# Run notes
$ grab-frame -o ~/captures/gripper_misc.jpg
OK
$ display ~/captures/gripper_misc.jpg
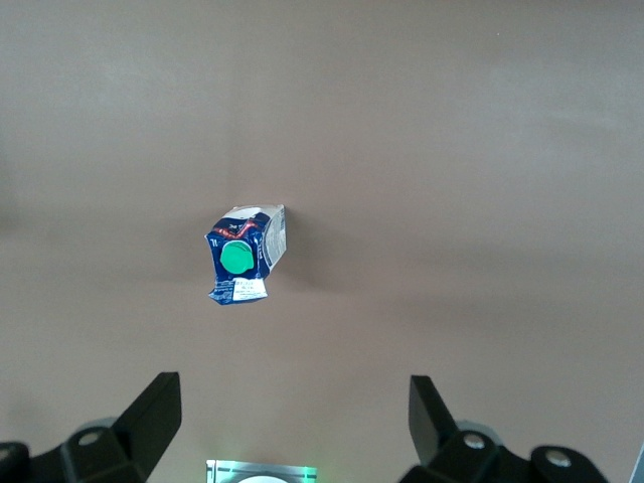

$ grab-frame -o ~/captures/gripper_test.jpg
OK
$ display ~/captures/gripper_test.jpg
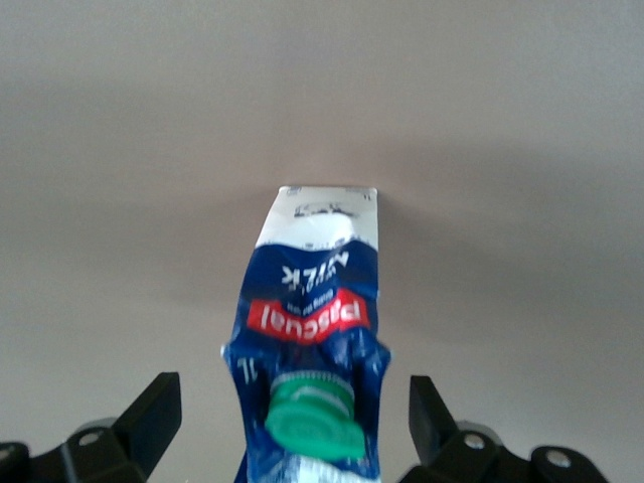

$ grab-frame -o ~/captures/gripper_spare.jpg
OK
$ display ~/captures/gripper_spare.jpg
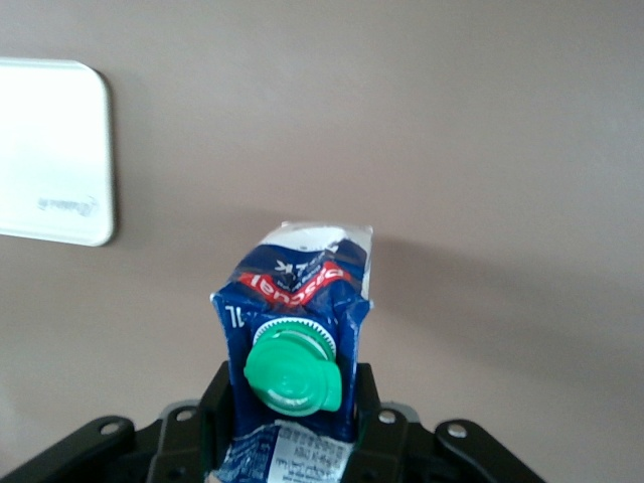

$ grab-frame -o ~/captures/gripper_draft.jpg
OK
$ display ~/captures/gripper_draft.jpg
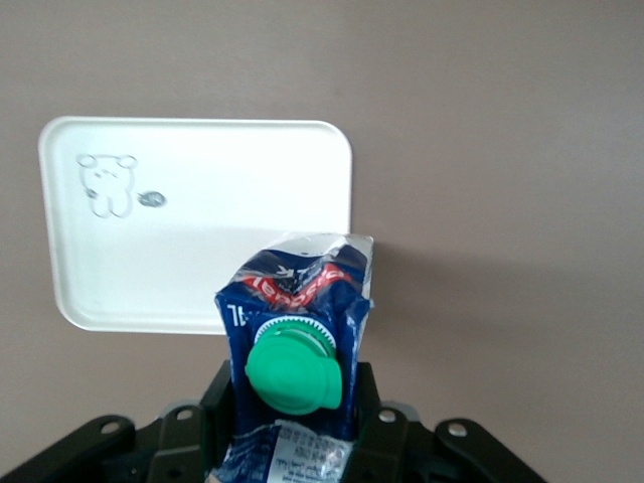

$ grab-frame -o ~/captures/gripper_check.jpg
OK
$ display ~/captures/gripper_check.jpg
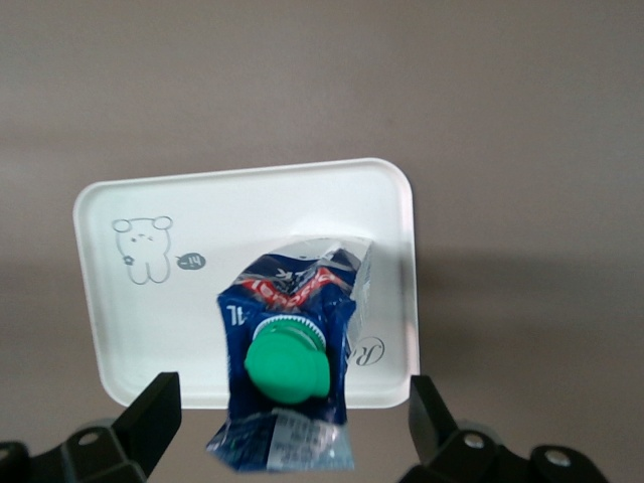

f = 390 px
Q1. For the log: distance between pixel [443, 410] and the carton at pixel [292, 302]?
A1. 0.070 m

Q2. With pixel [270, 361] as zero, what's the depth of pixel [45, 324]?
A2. 0.248 m

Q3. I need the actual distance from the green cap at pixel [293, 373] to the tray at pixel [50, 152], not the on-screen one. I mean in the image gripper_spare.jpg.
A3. 0.528 m

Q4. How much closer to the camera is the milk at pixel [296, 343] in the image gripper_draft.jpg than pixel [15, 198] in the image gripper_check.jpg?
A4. 0.257 m

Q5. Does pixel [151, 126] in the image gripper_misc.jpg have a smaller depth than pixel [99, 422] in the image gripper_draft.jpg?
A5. No

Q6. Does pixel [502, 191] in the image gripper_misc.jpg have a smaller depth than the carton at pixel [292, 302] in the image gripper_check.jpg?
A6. No

